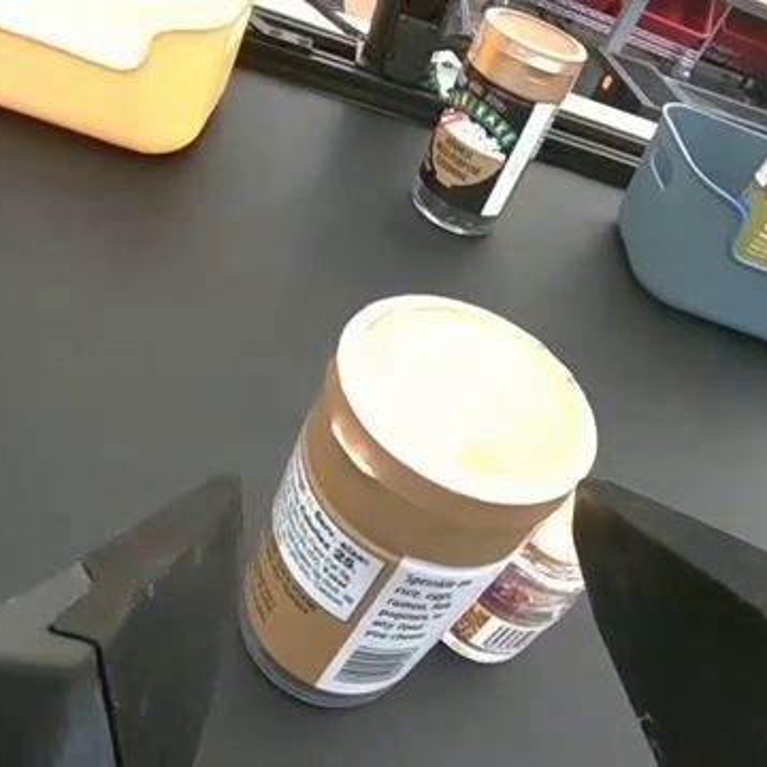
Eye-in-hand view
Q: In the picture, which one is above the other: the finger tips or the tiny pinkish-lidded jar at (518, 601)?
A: the finger tips
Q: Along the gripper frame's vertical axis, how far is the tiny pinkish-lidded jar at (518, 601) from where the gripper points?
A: down: 7.4 cm
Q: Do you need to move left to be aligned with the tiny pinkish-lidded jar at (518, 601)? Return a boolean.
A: false
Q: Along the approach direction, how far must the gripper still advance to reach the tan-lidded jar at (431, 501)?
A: ~1.7 cm
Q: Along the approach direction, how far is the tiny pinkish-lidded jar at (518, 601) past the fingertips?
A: ~7.0 cm
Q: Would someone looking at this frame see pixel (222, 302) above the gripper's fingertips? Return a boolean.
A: true
